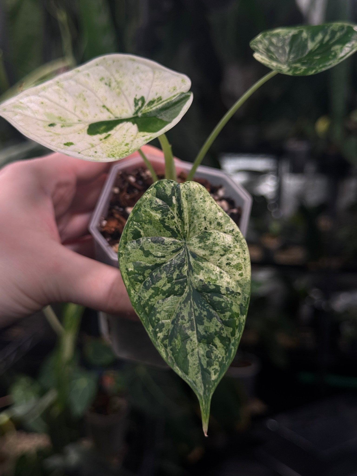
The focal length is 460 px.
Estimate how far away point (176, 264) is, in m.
0.153
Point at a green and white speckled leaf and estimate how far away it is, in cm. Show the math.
Pixel: (186, 281)
Endpoints: (167, 180), (205, 431)
Size in the image = sqrt((205 - 167)**2 + (431 - 180)**2) = 254 px
Real size ~ 8.3 cm
Depth = focal length * real size / size in the image = 460 * 8.3 / 254 = 15.0 cm
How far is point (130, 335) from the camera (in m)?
0.240
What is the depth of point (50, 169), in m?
0.237
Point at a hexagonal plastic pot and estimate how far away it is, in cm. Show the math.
Pixel: (117, 325)
Endpoints: (113, 348), (187, 162)
Size in the image = sqrt((187 - 113)**2 + (348 - 162)**2) = 200 px
Real size ~ 10.6 cm
Depth = focal length * real size / size in the image = 460 * 10.6 / 200 = 24.4 cm
